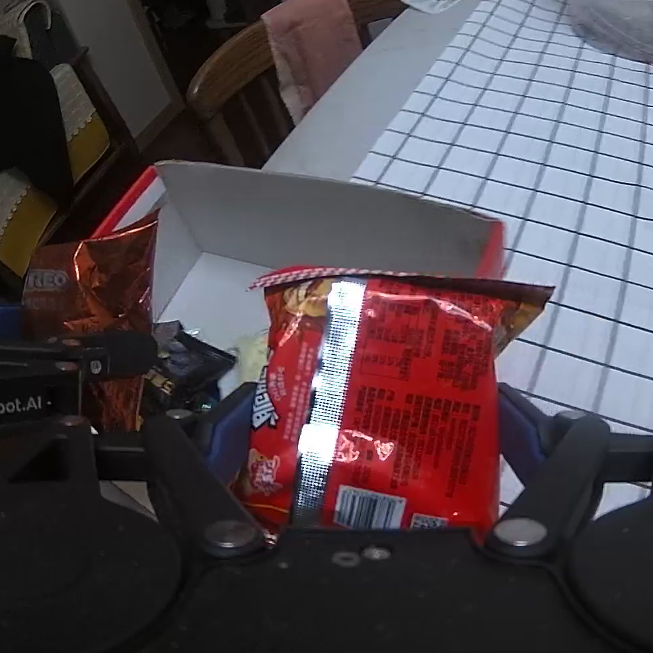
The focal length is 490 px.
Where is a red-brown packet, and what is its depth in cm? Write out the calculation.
Position in the image: (375, 410)
Endpoints: (257, 395), (497, 413)
Size in pixels = √((497 − 257)² + (413 − 395)²) = 241 px
Real size ≈ 6.5 cm
Depth = focal length × real size / size in pixels = 490 × 6.5 / 241 = 13.2 cm
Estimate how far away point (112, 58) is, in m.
1.665
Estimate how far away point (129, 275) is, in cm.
17.9
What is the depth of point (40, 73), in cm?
130.8
